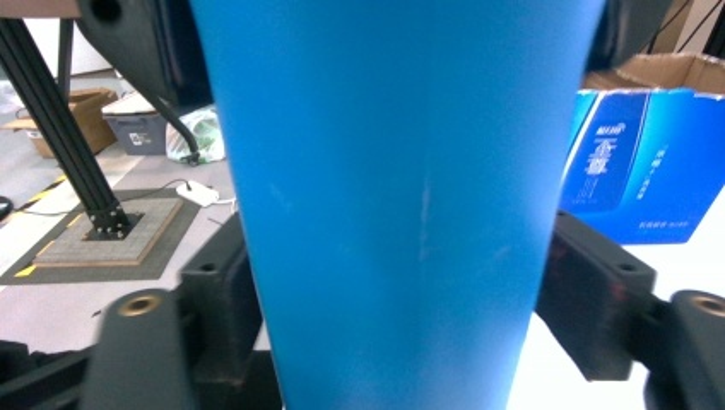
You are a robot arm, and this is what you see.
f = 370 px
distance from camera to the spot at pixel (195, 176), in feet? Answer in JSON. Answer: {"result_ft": 6.3}
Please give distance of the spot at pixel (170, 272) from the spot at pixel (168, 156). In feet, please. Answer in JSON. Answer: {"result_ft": 3.2}
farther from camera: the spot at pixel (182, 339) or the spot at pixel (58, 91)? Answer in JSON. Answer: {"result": "spot at pixel (58, 91)"}
